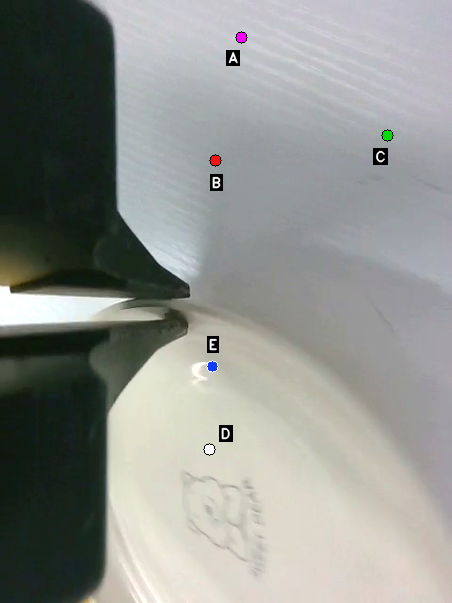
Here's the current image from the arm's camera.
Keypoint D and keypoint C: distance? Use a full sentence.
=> Between keypoint D and keypoint C, the distance is 13.5 cm.
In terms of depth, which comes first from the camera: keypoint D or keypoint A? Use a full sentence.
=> Comparing keypoint D and keypoint A, the smaller distance from the camera belongs to keypoint A.
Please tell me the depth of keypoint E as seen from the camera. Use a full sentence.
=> The z-distance from the camera to keypoint E is 15.0 cm.
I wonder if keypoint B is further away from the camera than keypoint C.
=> Yes.
